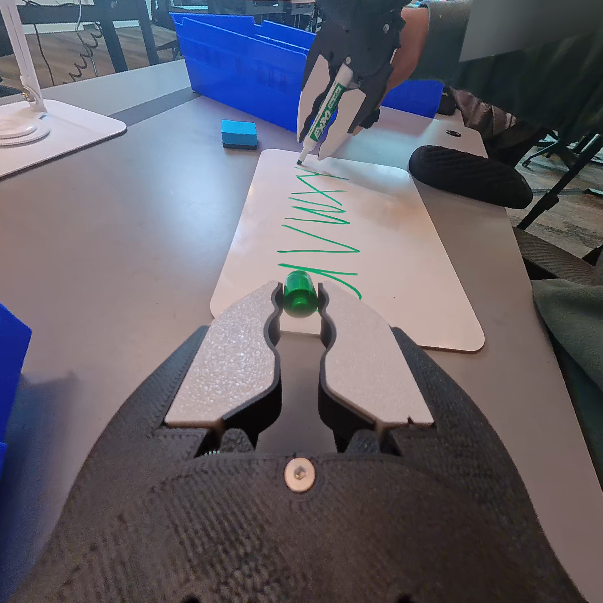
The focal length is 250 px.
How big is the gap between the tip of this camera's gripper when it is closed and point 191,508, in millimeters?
111

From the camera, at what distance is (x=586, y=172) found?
2.70 m

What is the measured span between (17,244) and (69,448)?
7.41 inches

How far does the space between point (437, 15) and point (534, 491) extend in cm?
43.2

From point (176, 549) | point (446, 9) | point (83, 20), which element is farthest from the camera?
point (83, 20)

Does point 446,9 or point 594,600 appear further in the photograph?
point 446,9

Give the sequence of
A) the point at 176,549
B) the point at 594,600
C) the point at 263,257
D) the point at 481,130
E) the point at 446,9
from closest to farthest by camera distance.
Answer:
the point at 176,549 → the point at 594,600 → the point at 263,257 → the point at 446,9 → the point at 481,130

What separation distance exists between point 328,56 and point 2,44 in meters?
1.99

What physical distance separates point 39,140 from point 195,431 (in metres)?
0.45

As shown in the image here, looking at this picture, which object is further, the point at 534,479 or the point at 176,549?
the point at 534,479

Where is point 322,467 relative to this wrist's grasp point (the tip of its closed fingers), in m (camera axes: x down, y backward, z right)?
(0.042, 0.094, 0.005)

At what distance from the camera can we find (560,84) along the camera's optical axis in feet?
0.93

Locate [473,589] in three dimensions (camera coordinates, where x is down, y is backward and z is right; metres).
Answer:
(0.043, -0.037, 0.025)

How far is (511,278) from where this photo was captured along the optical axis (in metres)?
0.27

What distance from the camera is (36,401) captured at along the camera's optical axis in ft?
0.48

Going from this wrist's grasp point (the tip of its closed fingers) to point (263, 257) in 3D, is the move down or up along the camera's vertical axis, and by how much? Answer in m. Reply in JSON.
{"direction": "up", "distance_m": 0.034}

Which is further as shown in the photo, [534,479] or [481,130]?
[481,130]

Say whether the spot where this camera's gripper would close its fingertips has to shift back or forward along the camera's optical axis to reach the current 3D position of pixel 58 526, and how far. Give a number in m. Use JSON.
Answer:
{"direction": "back", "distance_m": 0.097}

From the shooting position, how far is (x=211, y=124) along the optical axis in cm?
42.0

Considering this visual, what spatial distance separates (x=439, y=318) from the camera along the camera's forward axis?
8.71 inches

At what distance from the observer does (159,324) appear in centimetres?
18.5

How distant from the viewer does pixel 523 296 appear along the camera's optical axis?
257 millimetres

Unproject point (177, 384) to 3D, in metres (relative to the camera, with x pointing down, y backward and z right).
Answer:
(0.024, -0.072, -0.035)

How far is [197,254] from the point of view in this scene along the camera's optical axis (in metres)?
0.23

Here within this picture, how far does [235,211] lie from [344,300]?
0.715 feet

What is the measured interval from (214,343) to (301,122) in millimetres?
352

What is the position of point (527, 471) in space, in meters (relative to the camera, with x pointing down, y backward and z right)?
(0.105, -0.156, 0.139)
